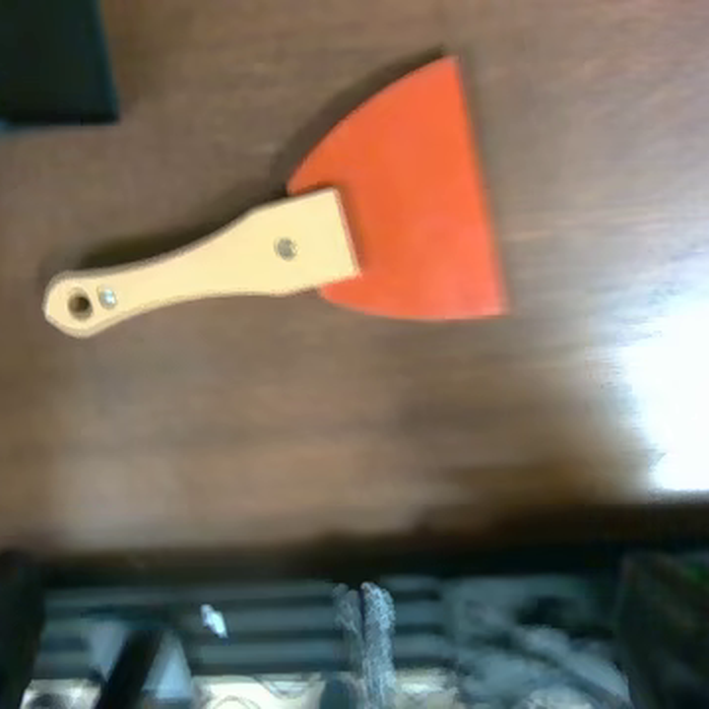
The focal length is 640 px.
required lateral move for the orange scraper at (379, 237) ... right
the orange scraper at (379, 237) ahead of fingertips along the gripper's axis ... 17 cm
